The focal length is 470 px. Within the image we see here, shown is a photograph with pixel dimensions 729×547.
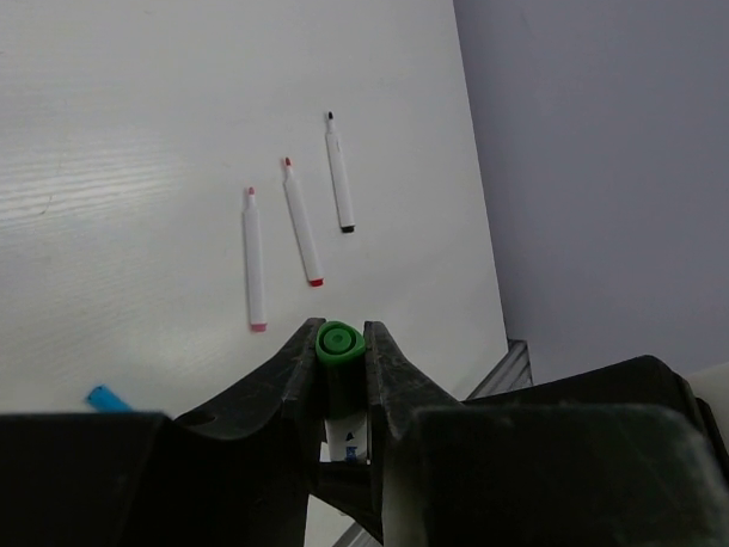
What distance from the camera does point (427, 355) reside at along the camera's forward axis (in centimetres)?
55.1

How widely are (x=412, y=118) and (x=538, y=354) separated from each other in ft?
1.47

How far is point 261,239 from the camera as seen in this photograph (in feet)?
1.21

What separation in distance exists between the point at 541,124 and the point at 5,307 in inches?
25.17

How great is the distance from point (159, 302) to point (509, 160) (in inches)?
21.83

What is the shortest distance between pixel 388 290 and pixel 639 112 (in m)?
0.40

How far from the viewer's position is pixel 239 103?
0.36m

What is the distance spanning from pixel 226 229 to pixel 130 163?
0.259 feet

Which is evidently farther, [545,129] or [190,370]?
[545,129]

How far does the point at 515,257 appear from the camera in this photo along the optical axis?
733mm

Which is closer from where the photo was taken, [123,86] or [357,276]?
[123,86]

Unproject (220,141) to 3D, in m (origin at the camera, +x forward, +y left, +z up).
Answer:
(0.343, 0.106, 0.097)

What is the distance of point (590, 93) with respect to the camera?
605mm

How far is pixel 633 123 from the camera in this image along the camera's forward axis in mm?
588

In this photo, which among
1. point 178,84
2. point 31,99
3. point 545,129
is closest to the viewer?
point 31,99

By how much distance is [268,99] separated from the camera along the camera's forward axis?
0.38m

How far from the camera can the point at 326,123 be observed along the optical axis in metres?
0.43

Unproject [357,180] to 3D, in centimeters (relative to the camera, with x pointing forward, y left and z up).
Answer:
(46.3, 0.7, 9.1)

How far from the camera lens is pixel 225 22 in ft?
1.14

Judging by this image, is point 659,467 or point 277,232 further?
point 277,232

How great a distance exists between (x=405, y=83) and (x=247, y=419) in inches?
20.59

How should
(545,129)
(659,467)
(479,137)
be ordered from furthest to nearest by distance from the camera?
(479,137) > (545,129) > (659,467)

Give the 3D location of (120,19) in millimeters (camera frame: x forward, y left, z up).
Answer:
(289, 153, 158)
